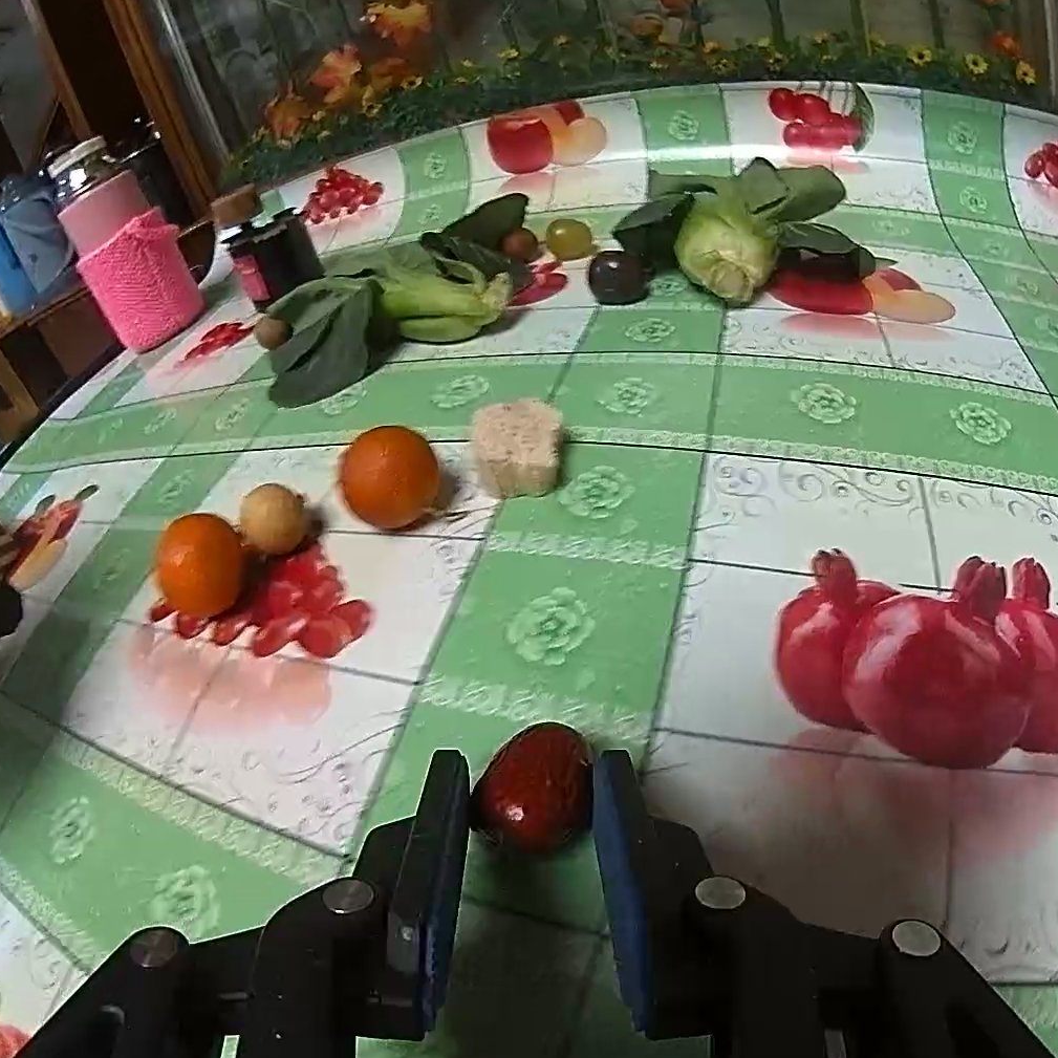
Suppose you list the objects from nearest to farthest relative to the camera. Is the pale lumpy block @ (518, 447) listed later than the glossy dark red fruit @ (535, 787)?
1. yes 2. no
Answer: 1. yes
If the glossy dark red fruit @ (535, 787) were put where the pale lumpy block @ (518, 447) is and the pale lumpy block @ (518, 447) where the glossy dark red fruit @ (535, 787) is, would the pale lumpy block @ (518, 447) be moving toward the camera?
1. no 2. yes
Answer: 2. yes
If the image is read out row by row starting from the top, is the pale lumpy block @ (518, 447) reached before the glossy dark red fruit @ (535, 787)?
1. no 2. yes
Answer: 2. yes
